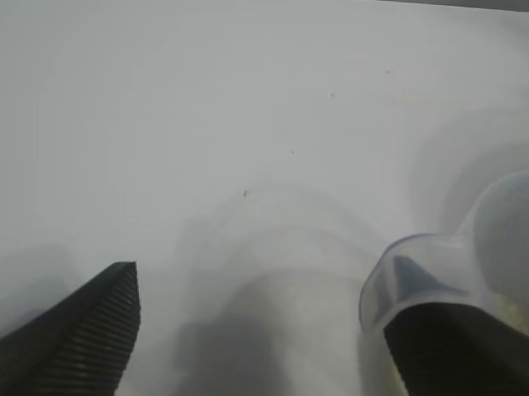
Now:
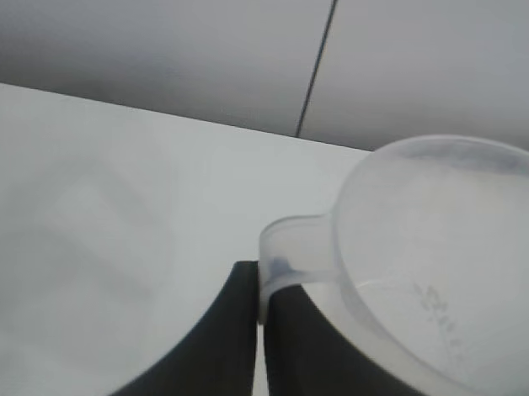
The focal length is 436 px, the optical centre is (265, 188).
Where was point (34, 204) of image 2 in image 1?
out of view
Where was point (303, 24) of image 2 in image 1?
out of view
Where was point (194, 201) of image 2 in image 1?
[55, 42]
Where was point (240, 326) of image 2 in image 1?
on the gripper
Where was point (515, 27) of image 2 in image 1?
out of view
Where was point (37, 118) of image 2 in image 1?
out of view
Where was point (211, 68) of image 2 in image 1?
out of view
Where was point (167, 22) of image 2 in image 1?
out of view
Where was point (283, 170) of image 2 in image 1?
[178, 11]
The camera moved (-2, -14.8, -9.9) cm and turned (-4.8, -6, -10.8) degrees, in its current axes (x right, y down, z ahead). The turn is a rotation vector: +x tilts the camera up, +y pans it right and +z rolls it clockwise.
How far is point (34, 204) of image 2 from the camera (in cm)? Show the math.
Same point in image 1: out of view, so can't triangulate
Estimated depth ≈ 36.1 cm
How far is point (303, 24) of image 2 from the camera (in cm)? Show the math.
Same point in image 1: out of view, so can't triangulate
Estimated depth ≈ 42.1 cm
